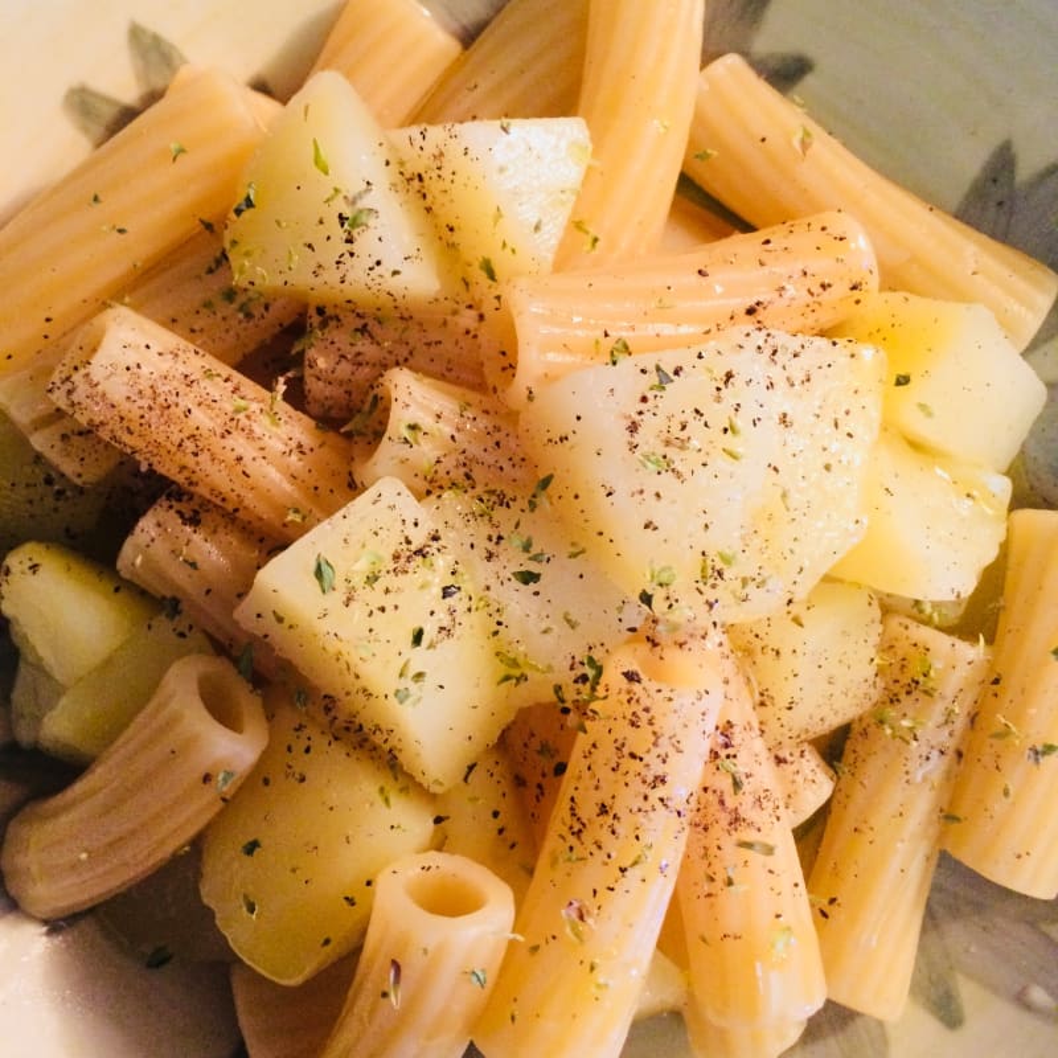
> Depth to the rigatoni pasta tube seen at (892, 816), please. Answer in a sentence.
The depth is 21.4 cm.
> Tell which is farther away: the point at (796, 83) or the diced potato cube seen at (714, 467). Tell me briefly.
The point at (796, 83).
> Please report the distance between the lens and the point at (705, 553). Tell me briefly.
18.9 cm, roughly.
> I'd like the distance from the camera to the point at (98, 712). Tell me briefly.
Somewhere near 20.3 cm.
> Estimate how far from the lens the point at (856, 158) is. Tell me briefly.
Depth: 22.2 cm.
